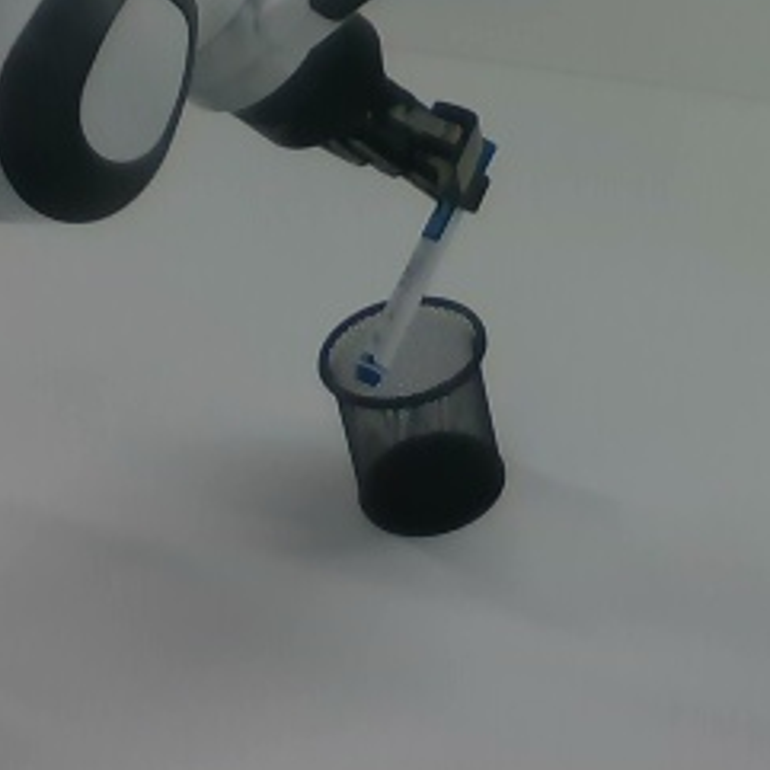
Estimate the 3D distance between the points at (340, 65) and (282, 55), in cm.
4.0
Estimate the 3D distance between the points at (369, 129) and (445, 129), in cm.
3.9
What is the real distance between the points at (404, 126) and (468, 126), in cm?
3.0
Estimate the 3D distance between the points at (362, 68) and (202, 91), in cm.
8.1
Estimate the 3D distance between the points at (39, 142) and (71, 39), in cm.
4.0
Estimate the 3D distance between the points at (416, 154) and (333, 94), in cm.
8.5
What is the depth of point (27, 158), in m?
0.73
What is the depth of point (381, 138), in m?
0.93
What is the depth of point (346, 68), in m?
0.88
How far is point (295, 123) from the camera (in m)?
0.88
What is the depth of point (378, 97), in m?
0.90
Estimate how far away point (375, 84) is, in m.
0.90
